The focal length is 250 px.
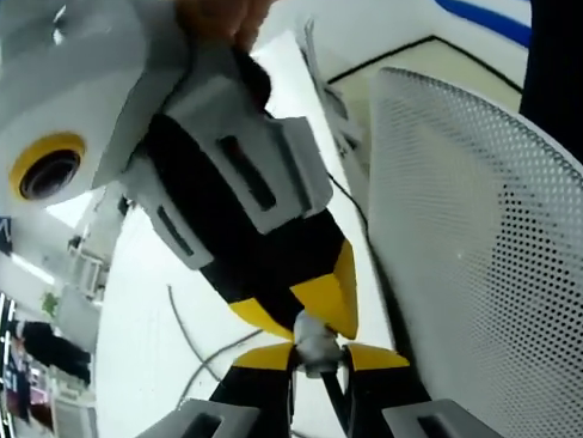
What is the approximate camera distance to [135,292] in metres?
0.684

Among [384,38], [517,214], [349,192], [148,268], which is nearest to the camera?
[517,214]

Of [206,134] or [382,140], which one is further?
[382,140]

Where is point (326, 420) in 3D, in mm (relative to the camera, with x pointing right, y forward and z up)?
(36, 238, -247)

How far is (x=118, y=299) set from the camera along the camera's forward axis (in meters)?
0.758

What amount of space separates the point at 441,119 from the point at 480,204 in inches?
2.17

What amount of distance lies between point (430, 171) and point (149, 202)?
0.551 ft

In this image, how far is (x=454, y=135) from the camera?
4.64 inches

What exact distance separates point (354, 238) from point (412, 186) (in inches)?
6.93

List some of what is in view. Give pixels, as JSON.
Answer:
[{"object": "small pale grey cable gland", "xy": [315, 340]}]

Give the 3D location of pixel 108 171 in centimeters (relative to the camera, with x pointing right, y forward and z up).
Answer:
(-7.3, 7.9, 1.9)

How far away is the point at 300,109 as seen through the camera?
622mm

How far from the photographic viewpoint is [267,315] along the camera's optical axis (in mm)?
107

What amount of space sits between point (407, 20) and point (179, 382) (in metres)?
2.738

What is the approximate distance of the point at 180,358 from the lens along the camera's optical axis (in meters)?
0.429

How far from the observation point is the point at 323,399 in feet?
0.841

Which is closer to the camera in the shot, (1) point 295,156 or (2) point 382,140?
(1) point 295,156

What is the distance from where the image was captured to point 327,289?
0.086 metres
